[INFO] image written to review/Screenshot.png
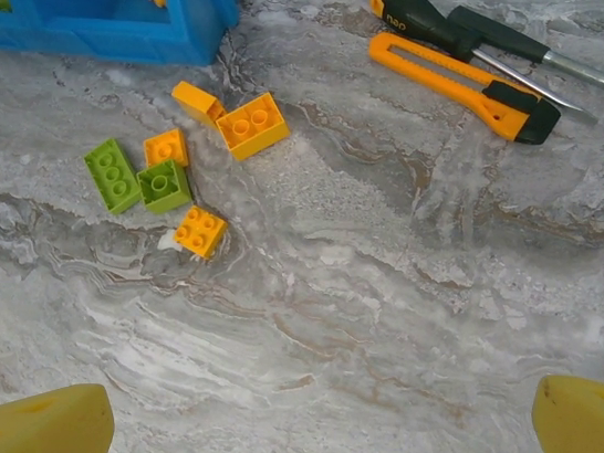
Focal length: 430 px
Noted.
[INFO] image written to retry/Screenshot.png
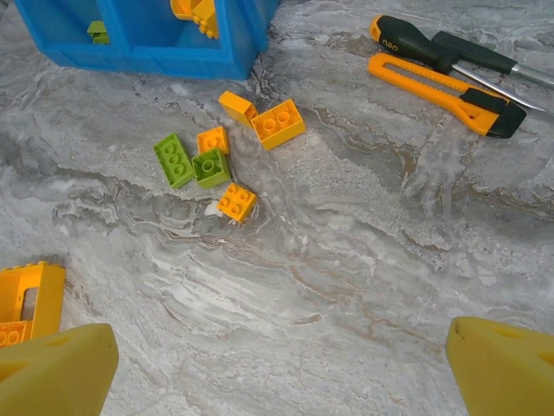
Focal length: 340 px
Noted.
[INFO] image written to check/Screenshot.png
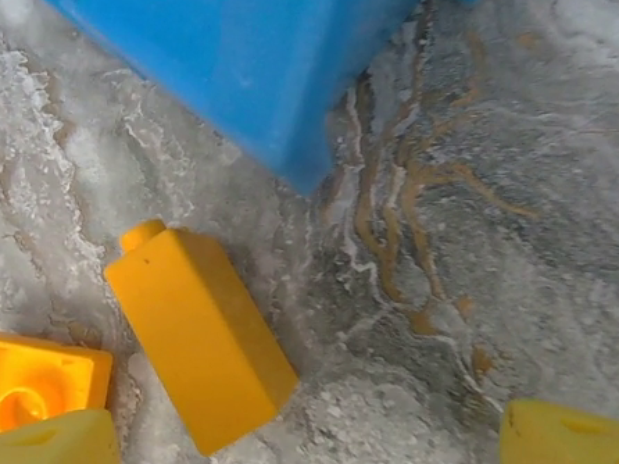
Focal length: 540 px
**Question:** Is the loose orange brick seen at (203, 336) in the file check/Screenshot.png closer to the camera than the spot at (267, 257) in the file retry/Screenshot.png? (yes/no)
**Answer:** yes

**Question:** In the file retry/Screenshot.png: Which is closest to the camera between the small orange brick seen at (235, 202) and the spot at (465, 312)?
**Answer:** the spot at (465, 312)

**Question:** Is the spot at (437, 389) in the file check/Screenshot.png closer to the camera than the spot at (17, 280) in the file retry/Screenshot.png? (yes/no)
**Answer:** yes

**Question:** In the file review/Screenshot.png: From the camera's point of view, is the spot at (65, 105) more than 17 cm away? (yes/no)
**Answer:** yes

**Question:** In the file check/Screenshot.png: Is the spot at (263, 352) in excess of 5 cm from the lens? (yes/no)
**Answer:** yes

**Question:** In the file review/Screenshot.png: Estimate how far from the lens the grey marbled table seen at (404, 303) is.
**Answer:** 28.8 cm

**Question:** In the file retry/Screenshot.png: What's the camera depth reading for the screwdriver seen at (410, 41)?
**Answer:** 33.0 cm

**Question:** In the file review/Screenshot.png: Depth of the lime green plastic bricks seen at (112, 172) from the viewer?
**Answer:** 36.7 cm

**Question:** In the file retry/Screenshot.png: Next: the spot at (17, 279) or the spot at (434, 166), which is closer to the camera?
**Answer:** the spot at (434, 166)

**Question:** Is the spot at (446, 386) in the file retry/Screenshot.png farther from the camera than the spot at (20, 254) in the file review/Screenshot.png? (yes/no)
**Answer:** no

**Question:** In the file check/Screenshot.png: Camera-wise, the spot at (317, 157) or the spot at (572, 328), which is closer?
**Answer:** the spot at (317, 157)

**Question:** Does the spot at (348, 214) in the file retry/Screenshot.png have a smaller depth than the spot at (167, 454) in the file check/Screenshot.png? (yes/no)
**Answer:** no

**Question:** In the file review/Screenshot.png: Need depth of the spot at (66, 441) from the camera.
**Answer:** 8.0 cm

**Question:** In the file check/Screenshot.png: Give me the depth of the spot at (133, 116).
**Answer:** 13.3 cm

